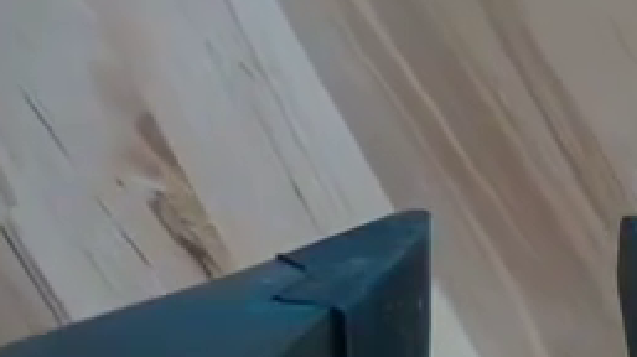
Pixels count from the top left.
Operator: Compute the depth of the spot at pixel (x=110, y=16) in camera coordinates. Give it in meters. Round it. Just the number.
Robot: 0.22
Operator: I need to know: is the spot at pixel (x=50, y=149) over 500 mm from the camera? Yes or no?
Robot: no
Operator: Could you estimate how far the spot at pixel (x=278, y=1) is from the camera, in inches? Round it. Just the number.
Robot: 8
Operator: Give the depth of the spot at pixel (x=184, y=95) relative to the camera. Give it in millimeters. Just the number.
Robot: 221
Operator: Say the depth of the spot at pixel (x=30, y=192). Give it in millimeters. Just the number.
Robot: 236
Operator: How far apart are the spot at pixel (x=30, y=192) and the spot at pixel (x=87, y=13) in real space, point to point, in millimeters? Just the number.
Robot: 51
